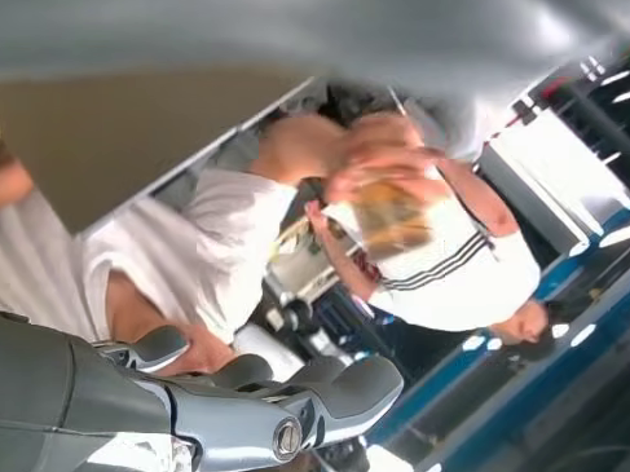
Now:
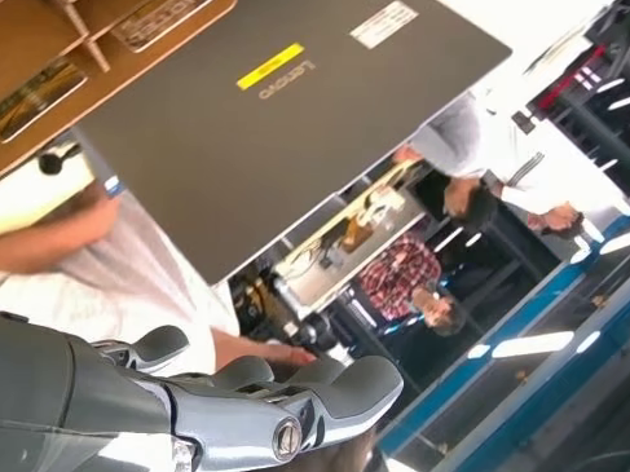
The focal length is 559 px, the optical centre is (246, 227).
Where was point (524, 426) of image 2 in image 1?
[515, 419]
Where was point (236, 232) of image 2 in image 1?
[108, 174]
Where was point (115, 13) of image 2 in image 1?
out of view
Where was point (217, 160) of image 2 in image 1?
[99, 93]
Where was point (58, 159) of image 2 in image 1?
out of view
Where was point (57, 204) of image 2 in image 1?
out of view
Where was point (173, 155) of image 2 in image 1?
[49, 87]
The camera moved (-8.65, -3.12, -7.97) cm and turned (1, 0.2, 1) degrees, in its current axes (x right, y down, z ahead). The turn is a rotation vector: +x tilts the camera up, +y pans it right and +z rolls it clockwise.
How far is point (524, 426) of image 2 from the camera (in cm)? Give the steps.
Match in image 1: (515, 419)
Lens distortion: small
Corrected for the turn = (515, 419) rotated by (-1, -0.2, -1) degrees = (518, 425)
Shift in x = 518 - 524 = -6 px, too small to triangulate
Depth ≈ 357.6 cm
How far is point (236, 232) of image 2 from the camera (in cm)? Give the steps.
Match in image 1: (108, 174)
Lens distortion: small
Corrected for the turn = (108, 174) rotated by (-1, -0.2, -1) degrees = (105, 186)
Shift in x = 105 - 236 = -131 px
Pixels from centre = 105 - 246 = -141 px
Depth = (focal length × move right - pixels from centre × move ahead) / shift = (559 × (-8.65) - (-141) × (-7.97)) / (-131) = (-4835.35 - 1123.77) / (-131) = -5959.12 / (-131) = 45.5 cm
